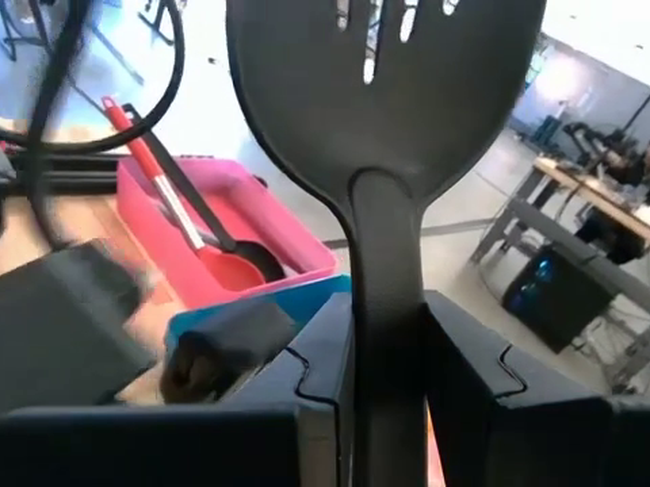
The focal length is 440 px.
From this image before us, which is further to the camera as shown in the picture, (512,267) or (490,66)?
(512,267)

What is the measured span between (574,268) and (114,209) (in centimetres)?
251.6

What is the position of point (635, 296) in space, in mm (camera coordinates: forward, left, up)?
(2393, -1767, -304)

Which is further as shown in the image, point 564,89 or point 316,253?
point 564,89

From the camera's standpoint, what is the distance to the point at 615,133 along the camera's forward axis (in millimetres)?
2848

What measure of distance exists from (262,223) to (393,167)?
56.2 centimetres

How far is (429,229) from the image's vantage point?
10.496ft

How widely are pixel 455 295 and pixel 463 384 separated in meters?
2.606

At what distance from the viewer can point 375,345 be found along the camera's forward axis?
0.089 meters

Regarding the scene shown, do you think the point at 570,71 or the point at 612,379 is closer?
the point at 612,379

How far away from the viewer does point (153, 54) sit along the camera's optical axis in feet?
11.814

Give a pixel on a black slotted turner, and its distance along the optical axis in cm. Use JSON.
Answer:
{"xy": [386, 95], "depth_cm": 10.2}

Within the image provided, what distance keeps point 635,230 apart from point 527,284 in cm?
67.4

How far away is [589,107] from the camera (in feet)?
11.253

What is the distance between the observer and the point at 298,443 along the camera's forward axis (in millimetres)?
35

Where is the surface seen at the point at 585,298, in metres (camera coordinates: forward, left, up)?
(2.415, -1.482, -0.312)

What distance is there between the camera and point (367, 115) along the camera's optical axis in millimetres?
103

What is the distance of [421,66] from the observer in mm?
101
